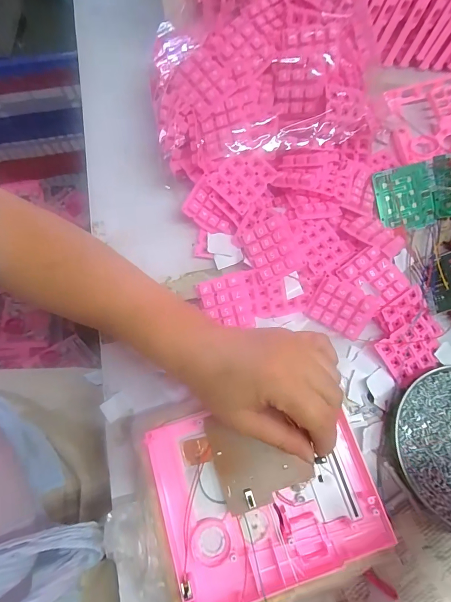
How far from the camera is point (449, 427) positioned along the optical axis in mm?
316

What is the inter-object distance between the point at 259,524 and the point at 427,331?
23.6cm

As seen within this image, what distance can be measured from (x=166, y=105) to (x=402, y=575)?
1.589 feet

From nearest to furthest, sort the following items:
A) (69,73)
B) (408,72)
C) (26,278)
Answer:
(26,278) → (408,72) → (69,73)

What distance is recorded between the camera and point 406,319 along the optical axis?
0.337m

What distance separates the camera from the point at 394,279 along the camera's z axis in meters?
0.343

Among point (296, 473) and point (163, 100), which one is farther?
point (163, 100)

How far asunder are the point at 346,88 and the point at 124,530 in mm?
450

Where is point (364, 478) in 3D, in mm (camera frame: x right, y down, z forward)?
(114, 145, 278)

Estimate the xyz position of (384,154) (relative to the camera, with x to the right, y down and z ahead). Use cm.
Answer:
(19.6, -18.1, 41.9)

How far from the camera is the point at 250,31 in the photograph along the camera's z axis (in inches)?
13.74

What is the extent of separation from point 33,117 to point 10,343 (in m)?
0.641

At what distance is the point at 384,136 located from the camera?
1.401 feet

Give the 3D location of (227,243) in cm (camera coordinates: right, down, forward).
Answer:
(0.2, -6.2, 36.4)

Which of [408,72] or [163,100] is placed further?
[408,72]

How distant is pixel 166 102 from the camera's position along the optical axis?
356 mm

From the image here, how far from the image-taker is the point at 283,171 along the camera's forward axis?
14.10 inches

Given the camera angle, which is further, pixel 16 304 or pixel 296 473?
pixel 16 304

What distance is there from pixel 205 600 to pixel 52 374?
322mm

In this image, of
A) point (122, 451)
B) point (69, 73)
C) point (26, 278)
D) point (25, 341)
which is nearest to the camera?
point (26, 278)

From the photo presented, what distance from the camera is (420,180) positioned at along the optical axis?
0.380 metres

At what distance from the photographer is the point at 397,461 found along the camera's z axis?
0.307 meters

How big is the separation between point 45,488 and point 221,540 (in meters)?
0.179
